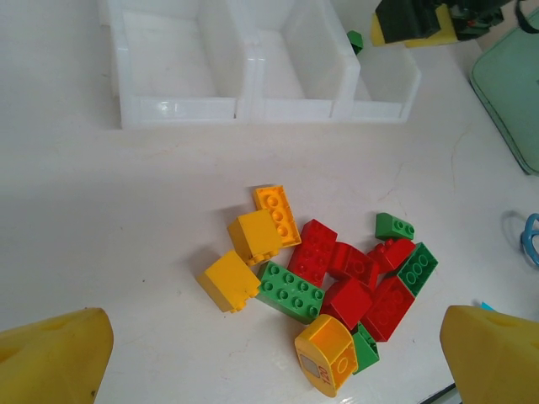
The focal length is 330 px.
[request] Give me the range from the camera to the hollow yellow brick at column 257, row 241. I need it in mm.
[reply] about 289 millimeters
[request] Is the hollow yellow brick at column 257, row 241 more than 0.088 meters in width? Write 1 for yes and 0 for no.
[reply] 0
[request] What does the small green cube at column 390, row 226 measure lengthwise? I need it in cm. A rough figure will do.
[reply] about 4 centimeters
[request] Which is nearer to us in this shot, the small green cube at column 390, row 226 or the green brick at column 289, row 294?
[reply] the green brick
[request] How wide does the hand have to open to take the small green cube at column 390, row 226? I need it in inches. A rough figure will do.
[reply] about 1 inch
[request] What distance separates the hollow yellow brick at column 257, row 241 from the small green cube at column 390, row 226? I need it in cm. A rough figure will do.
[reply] about 17 centimeters
